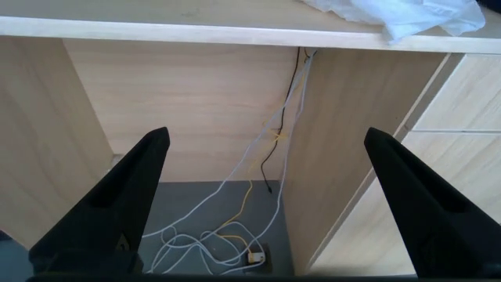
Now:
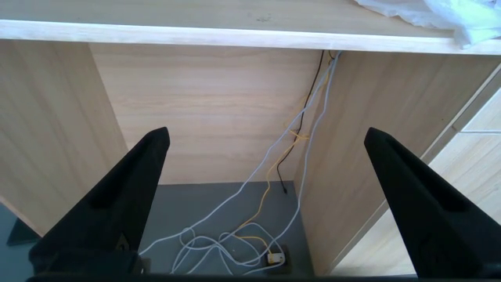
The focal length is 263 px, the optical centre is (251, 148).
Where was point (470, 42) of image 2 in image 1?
[393, 38]
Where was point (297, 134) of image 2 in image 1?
[277, 133]
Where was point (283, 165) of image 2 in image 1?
[267, 164]
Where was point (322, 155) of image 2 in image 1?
[301, 154]
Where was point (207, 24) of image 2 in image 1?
[128, 18]
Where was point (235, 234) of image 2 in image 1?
[216, 233]
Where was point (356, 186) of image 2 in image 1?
[328, 185]
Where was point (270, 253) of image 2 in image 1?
[250, 252]
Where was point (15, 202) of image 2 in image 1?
out of view
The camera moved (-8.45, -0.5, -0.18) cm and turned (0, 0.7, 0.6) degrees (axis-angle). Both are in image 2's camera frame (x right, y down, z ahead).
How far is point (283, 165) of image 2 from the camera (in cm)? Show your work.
Same point in image 1: (267, 164)
Lens distortion: small
With the camera's turn undone = (267, 164) rotated by (0, -0.7, -0.6) degrees = (264, 164)
Shift in x = 264 - 283 = -19 px
Pixels from centre = 264 - 251 = 13 px
Depth = (focal length × move right - pixels from centre × move ahead) / shift = (263 × (-8.45) - 13 × (-0.18)) / (-19) = (-2222.35 - (-2.34)) / (-19) = -2220.01 / (-19) = 116.8 cm
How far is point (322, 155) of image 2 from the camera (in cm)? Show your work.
Same point in image 1: (301, 154)
Lens distortion: small
With the camera's turn undone = (301, 154) rotated by (0, -0.7, -0.6) degrees = (298, 153)
Shift in x = 298 - 322 = -24 px
Pixels from centre = 298 - 251 = 47 px
Depth = (focal length × move right - pixels from centre × move ahead) / shift = (263 × (-8.45) - 47 × (-0.18)) / (-24) = (-2222.35 - (-8.46)) / (-24) = -2213.89 / (-24) = 92.2 cm
